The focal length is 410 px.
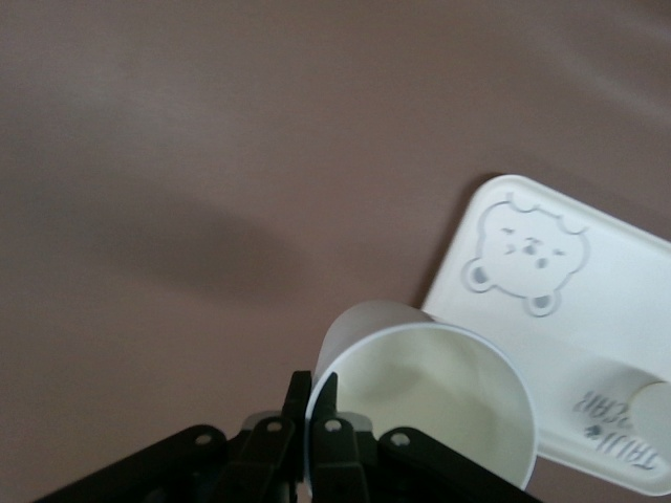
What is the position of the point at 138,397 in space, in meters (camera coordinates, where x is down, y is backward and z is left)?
(0.125, -0.356, 0.176)

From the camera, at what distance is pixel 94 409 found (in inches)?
13.99

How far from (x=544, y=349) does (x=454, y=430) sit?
0.213m

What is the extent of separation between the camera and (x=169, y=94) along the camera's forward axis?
1.043ft

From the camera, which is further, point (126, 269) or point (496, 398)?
point (126, 269)

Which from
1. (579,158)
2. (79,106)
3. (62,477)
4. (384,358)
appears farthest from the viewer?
(62,477)

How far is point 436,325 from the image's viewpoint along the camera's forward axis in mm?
143

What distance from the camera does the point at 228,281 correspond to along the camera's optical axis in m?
0.343

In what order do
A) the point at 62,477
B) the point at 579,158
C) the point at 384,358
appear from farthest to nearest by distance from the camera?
the point at 62,477
the point at 579,158
the point at 384,358

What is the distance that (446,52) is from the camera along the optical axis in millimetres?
323

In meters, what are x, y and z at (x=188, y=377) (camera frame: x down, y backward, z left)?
(0.107, -0.355, 0.132)

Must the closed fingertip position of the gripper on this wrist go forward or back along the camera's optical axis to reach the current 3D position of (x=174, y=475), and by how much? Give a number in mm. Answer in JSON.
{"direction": "back", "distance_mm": 66}

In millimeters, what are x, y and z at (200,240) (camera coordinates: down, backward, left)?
(-13, -337, 115)

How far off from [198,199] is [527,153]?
0.905 ft

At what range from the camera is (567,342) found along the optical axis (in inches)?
14.32

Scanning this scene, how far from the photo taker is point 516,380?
0.156 metres

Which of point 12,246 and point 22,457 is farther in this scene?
point 22,457

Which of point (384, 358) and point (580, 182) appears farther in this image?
point (580, 182)

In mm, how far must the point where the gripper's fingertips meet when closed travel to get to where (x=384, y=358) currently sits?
65

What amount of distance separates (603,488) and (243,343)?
374 mm

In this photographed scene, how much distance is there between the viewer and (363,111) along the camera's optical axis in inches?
12.87

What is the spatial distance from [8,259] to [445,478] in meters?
0.383

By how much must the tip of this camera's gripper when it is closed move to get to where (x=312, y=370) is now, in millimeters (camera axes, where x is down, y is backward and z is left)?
(39, -194, 12)

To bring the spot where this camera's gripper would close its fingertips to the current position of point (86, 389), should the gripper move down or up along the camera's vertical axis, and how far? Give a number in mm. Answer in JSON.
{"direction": "down", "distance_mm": 54}

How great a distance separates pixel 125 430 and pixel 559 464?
40.6 centimetres

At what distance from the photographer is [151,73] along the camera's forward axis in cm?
31.5

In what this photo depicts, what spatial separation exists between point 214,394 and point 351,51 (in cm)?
31.1
